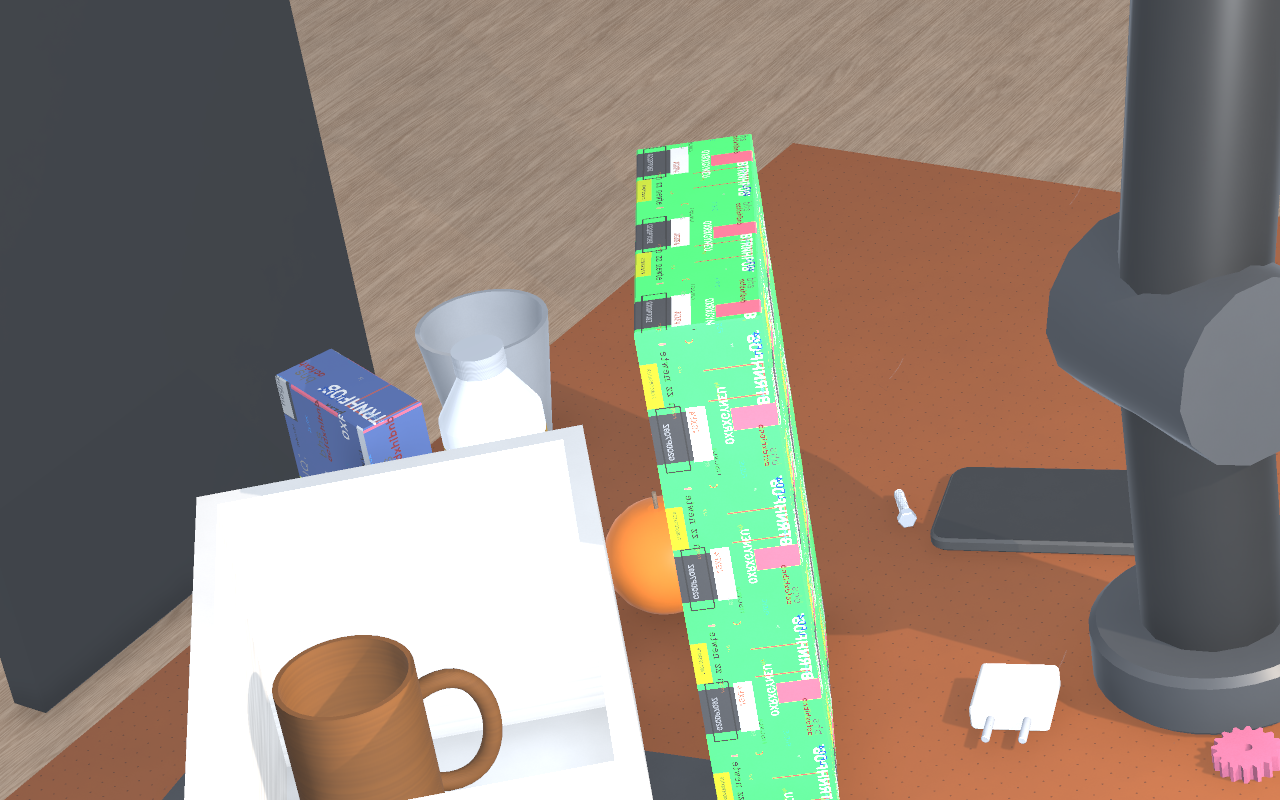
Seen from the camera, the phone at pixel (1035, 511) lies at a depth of 1.77 m.
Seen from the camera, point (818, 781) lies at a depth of 1.55 m.
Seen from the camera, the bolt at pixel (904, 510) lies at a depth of 1.79 m.
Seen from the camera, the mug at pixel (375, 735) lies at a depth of 1.54 m.
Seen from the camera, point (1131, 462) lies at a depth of 1.56 m.
